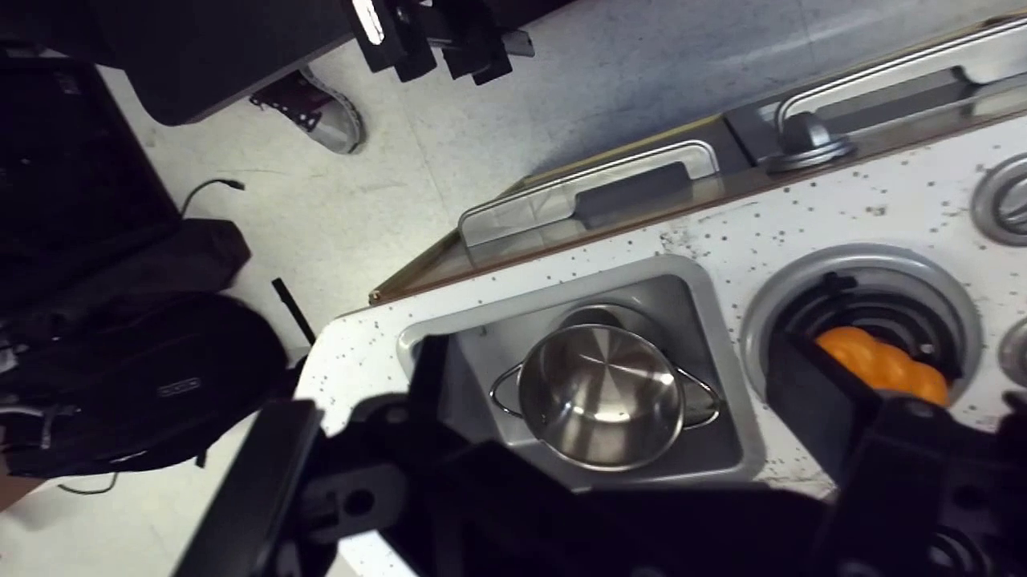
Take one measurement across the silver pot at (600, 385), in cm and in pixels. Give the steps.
True span ≈ 12.9 cm
Opposite edges: (549, 334), (658, 457)
Span in pixels = √((658 − 549)² + (457 − 334)²) = 164 px
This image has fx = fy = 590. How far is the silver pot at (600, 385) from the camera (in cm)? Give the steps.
Distance from the camera = focal length × true span ÷ span in pixels = 590 × 12.9 ÷ 164 = 46.4 cm
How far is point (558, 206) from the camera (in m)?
0.555
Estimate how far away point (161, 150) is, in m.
1.187
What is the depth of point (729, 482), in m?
0.443
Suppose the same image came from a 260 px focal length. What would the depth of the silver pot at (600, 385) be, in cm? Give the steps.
Distance from the camera = focal length × true span ÷ span in pixels = 260 × 12.9 ÷ 164 = 20.5 cm
